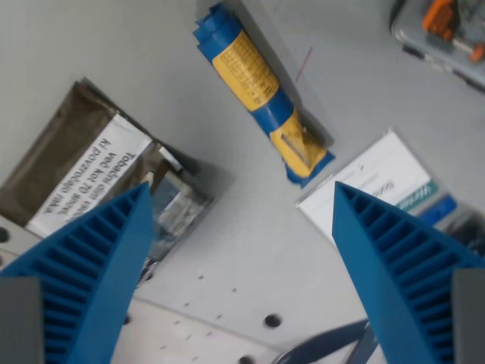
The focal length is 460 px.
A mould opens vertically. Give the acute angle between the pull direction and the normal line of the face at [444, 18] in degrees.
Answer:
~4°
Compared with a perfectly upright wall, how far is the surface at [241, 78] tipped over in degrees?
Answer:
~70°
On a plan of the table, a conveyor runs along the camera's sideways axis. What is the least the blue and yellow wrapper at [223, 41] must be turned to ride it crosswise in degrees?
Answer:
~38°
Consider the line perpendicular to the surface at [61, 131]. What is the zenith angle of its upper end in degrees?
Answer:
~2°
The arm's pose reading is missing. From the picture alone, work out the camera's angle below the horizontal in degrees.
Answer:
~66°
